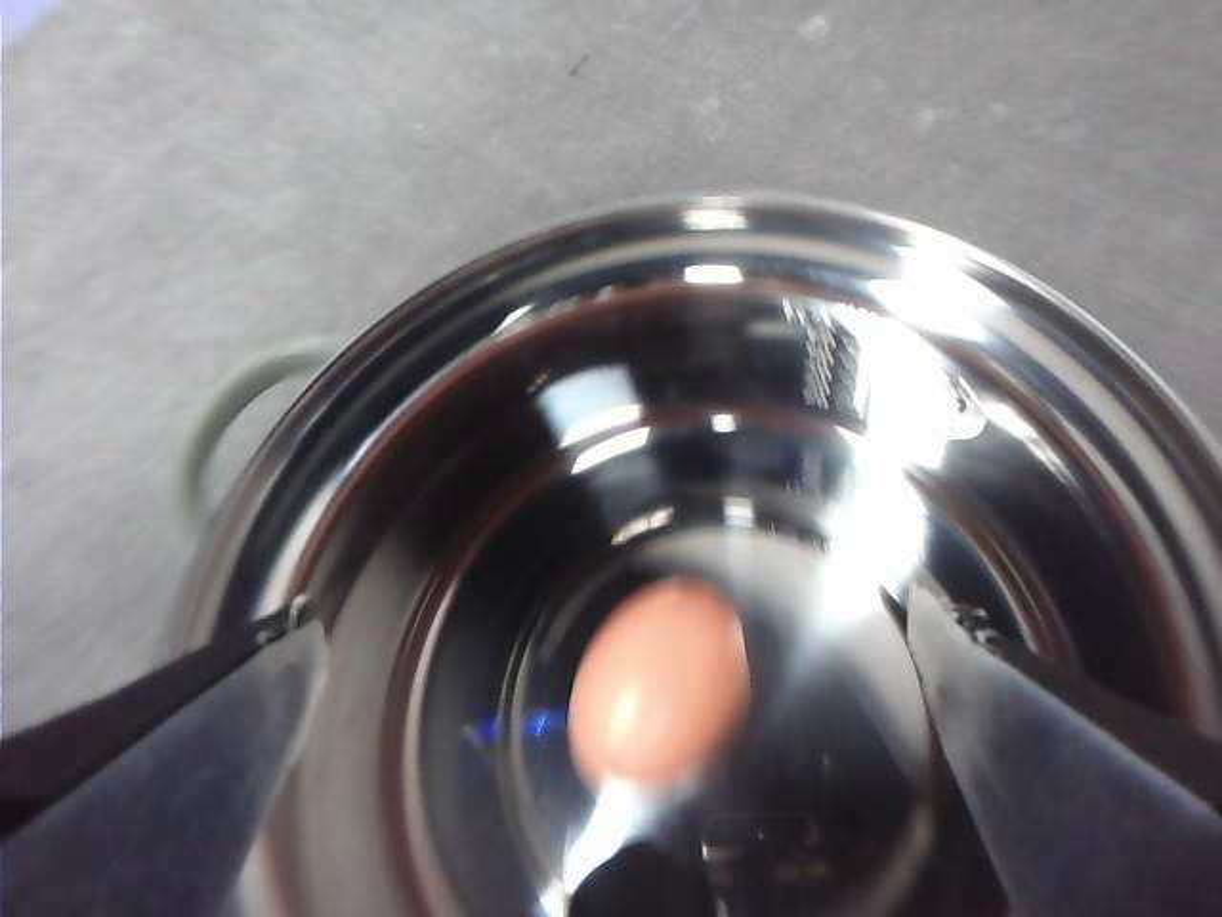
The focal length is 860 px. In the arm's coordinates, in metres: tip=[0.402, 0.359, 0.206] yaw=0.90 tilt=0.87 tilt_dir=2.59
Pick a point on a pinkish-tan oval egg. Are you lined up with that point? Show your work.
Pinkish-tan oval egg: at (659, 681)
Spot straight below the gripper: (675, 740)
Offset right in the picture ~ -0.003 m
Offset up in the picture ~ 0.014 m
Picture right, in the arm's axes = (cos(yaw), sin(yaw)) = (cos(0.90), sin(0.90)) = (0.622, 0.783)
Picture up, in the arm's axes = (-sin(yaw), cos(yaw)) = (-0.783, 0.622)
Move = offset right * picture right + offset up * picture up = -0.003 * (0.622, 0.783) + 0.014 * (-0.783, 0.622) = (-0.013, 0.006) m
Goal = tip + move = (0.402, 0.359) + (-0.013, 0.006) = (0.389, 0.365) m
Length of the move = sqrt((-0.013)**2 + 0.006**2) = 0.014 m
Lined up (within 0.02 m)? 0.014 < 0.02, so yes
